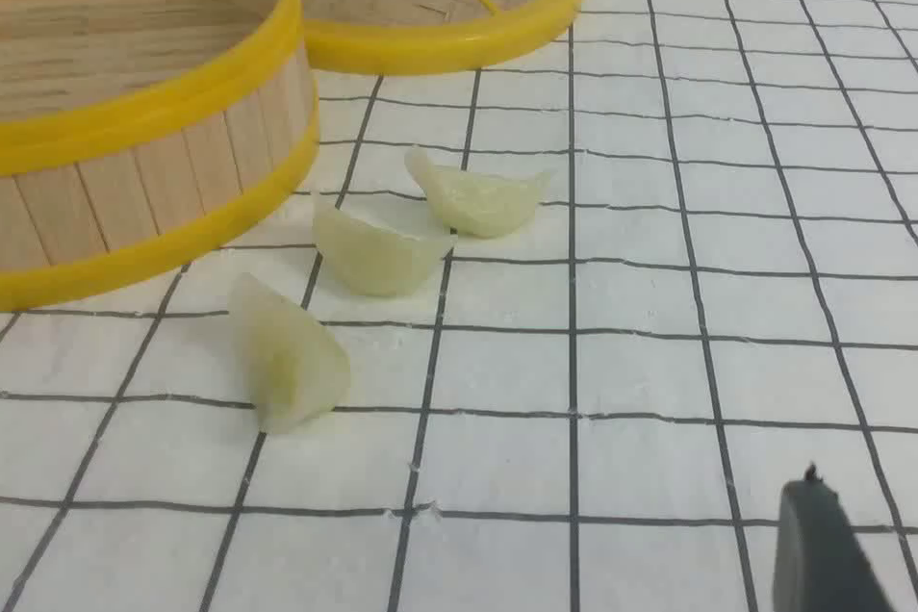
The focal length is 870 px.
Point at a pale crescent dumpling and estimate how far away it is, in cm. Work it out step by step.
Pixel: (290, 367)
Endpoints: (237, 363), (329, 330)
Apparent size = √((329 − 237)² + (363 − 330)²) = 98 px
True size ≈ 3.3 cm
Depth = focal length × true size ÷ apparent size = 870 × 3.3 ÷ 98 = 29.3 cm
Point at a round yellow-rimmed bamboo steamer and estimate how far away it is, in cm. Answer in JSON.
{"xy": [127, 117], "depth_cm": 28.8}
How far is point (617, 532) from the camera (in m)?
0.252
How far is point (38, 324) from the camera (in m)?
0.304
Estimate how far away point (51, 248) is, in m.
0.300
